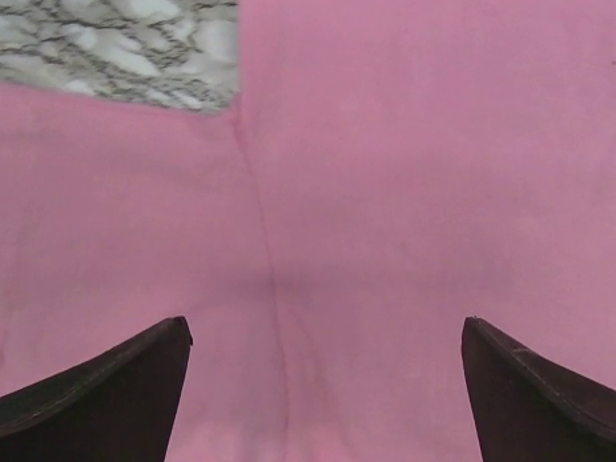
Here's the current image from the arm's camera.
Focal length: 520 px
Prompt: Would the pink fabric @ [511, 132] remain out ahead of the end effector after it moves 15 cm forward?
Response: No

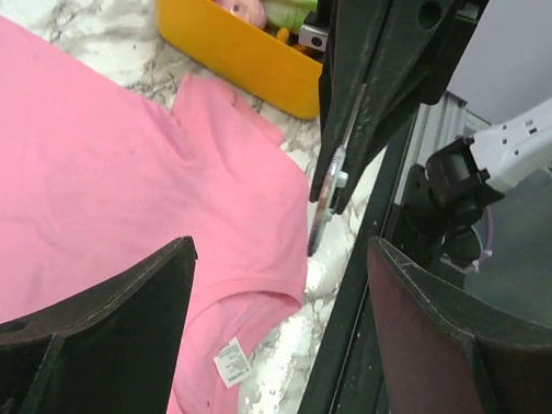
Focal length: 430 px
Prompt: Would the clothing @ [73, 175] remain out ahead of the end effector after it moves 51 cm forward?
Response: No

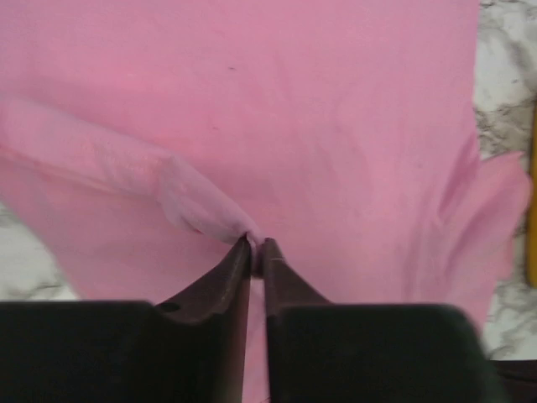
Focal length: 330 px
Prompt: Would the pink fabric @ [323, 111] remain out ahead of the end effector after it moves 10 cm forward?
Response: Yes

